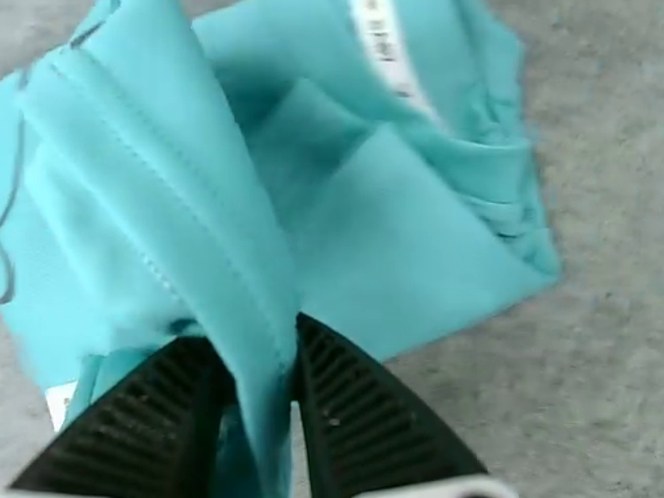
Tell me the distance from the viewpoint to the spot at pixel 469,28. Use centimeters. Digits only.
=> 17.9
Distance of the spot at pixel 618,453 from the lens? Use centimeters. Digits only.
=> 24.5
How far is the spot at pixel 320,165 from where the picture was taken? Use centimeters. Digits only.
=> 17.8
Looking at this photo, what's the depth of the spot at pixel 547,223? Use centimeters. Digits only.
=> 21.6
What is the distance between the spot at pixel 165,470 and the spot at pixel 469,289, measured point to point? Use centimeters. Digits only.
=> 11.9
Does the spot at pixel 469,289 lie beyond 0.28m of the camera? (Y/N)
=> N
